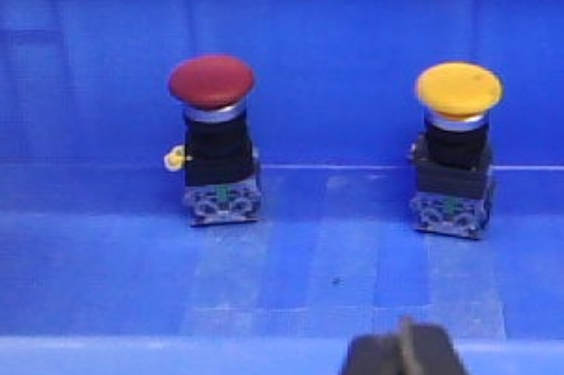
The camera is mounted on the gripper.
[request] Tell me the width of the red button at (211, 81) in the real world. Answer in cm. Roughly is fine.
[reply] Approx. 4 cm.
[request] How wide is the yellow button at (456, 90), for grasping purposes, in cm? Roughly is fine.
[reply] Approx. 4 cm.
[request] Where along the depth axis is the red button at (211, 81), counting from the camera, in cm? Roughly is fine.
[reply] Approx. 40 cm.
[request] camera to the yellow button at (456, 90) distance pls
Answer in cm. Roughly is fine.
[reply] Approx. 39 cm.
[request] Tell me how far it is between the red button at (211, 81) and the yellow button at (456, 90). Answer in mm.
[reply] Approx. 107 mm.
